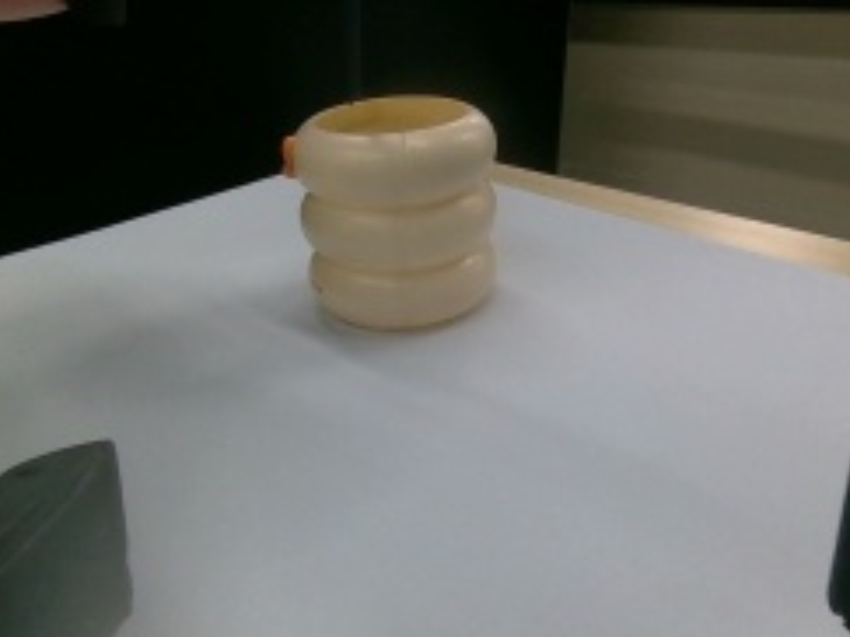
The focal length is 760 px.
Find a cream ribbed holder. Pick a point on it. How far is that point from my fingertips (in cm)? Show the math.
Where the fingertips would meet: at (471, 462), depth ≈ 11.2 cm
Cream ribbed holder: at (390, 159), depth ≈ 34.0 cm
Forward = object depth - fingertip depth = 34.0 - 11.2 = 22.8 cm
Right of the fingertips ≈ -1.8 cm
Down from the fingertips ≈ -12.3 cm
Straight-line distance = √(forward² + right² + down²) = √(22.8² + (-1.8)² + (-12.3)²) = 26.0 cm
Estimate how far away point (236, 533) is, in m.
0.274
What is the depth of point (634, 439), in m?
0.301
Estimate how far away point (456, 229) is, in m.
0.370
